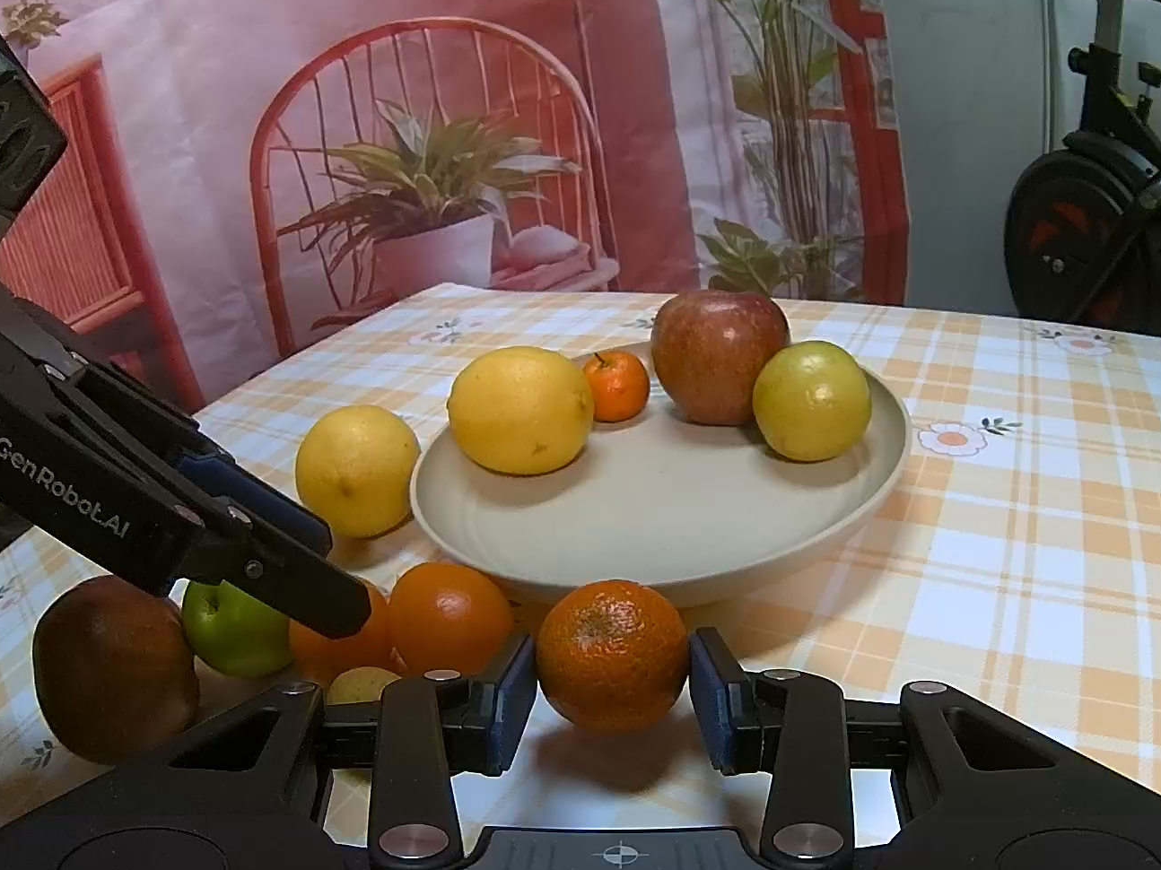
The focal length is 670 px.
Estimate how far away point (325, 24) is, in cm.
54.2
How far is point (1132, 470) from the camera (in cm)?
21.8
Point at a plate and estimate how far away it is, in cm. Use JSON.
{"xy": [644, 521], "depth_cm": 24.8}
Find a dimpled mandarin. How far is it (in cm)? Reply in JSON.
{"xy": [613, 653], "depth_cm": 13.2}
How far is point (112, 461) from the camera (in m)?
0.109
